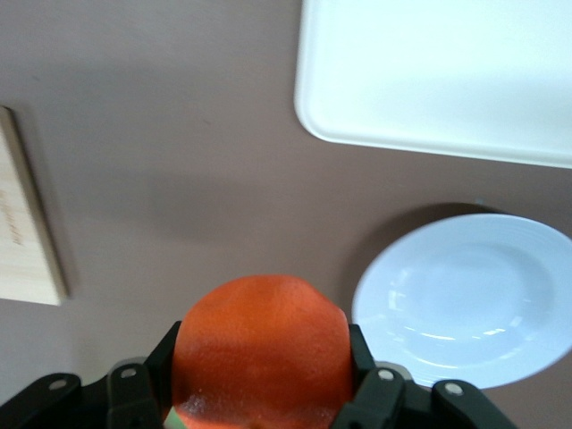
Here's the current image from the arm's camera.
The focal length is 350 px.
How far from the camera would you say the plate at x=464, y=299 is in inches?

14.3

I need the actual distance from the surface at x=200, y=174 to the plate at x=464, y=299, not the on-screen one. Report lengths in inches.

11.9

Please report the distance between the lens and the orange at x=262, y=353. Report lengths in inches.

4.5

At what distance from the camera does the surface at x=180, y=239 appear in inches?

15.0

Pick the farther one: the surface at x=379, y=331 or the surface at x=182, y=312.

surface at x=182, y=312

What depth does the camera see the surface at x=180, y=153 at in inches?

13.3

Work out how far the surface at x=379, y=331 is from the orange at x=262, y=353. Report lengths in inches.

11.3

